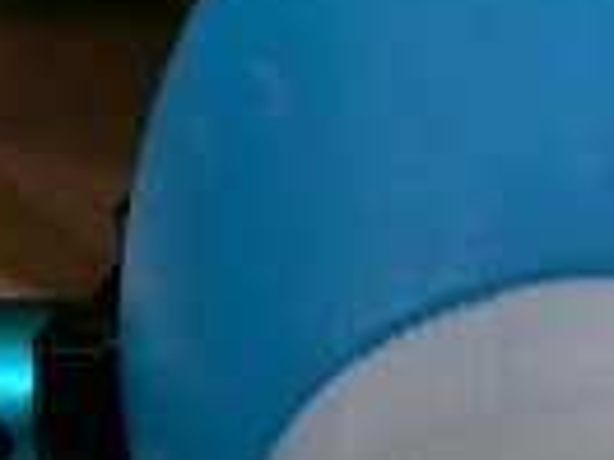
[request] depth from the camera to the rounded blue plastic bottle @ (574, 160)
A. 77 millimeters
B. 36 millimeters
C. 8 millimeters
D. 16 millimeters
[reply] A. 77 millimeters
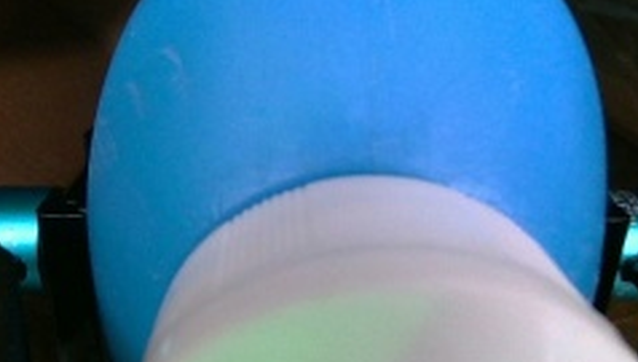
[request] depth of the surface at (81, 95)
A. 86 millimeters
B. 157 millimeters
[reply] B. 157 millimeters
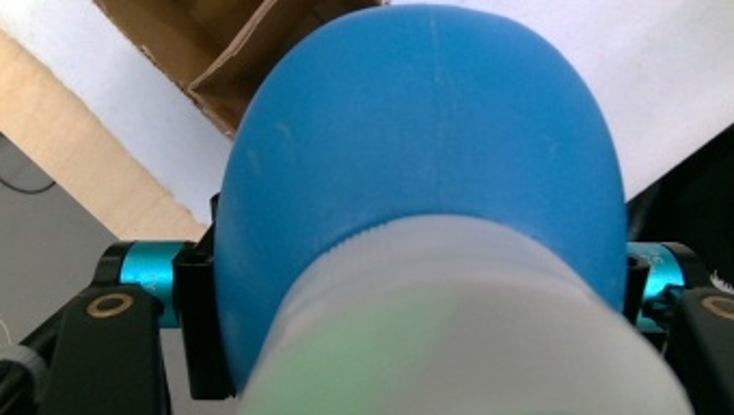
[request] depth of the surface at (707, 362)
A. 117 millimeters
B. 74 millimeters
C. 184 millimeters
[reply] B. 74 millimeters
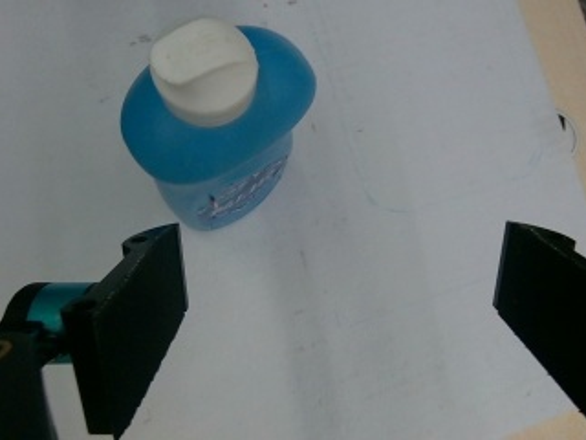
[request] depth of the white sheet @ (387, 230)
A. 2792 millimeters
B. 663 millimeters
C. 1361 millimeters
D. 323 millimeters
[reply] D. 323 millimeters
